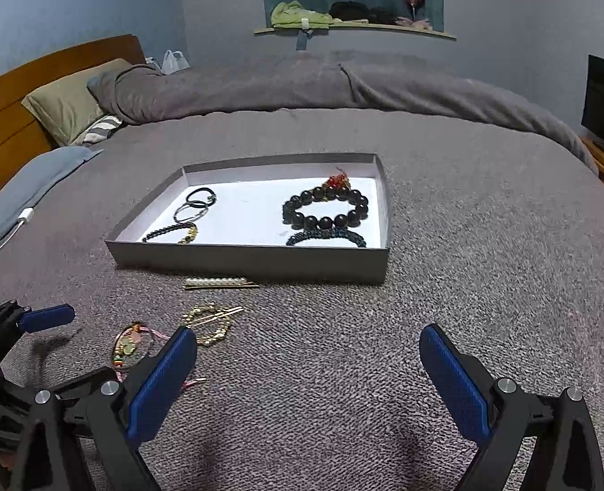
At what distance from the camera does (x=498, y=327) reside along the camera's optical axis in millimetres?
163

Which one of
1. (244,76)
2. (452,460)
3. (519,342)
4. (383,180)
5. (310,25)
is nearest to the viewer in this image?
(452,460)

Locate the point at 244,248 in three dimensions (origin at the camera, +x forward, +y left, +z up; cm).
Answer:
(21.4, 4.5, -0.2)

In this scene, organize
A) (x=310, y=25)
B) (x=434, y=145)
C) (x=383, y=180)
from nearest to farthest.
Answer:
(x=383, y=180) < (x=434, y=145) < (x=310, y=25)

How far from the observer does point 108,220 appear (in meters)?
0.359

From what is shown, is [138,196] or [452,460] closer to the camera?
[452,460]

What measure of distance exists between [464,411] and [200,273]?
0.233 metres

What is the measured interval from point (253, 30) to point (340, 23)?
28.23 inches

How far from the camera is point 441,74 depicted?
627 mm

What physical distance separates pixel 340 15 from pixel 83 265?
2.389 meters

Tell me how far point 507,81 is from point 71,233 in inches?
110.24

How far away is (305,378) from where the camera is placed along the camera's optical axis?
158 millimetres

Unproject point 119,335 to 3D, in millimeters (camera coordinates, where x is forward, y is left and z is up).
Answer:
(191, 157, -76)

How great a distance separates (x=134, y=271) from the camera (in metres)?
0.259

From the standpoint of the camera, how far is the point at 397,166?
0.384 m

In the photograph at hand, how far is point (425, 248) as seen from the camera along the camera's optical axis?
0.240 m

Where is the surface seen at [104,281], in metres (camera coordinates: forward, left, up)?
(0.251, 0.221, -0.039)

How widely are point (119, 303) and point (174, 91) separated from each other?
36.68 inches

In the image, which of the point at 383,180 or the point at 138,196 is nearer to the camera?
the point at 383,180

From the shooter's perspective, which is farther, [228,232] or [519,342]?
[228,232]

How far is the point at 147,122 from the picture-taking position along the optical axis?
2.873 feet

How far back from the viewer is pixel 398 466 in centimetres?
10.9

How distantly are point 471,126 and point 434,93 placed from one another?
142 millimetres
